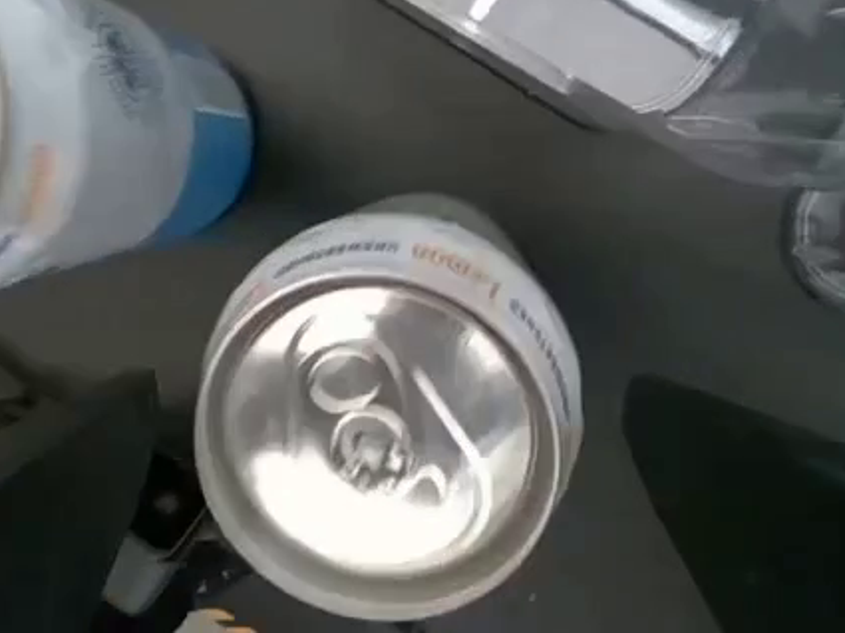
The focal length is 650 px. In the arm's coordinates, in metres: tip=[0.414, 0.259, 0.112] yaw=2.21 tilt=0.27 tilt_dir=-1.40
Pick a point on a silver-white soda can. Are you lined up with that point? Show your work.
Silver-white soda can: pixel (378, 438)
Going straight down, the gripper lands at: (394, 387)
Error right in the image ≈ -0.001 m
Error up in the image ≈ -0.003 m
Image right, in the arm's axes = (cos(yaw), sin(yaw)) = (cos(2.21), sin(2.21)) = (-0.597, 0.803)
Image up, in the arm's axes = (-sin(yaw), cos(yaw)) = (-0.803, -0.597)
Move = error right × image right + error up × image up = -0.001 × (-0.597, 0.803) + (-0.003) × (-0.803, -0.597) = (0.003, 0.001) m
Goal = tip + move = (0.414, 0.259) + (0.003, 0.001) = (0.417, 0.260) m
Length of the move = √(0.003² + 0.001²) = 0.003 m
Lined up (within 0.02 m)? 0.003 < 0.02, so yes
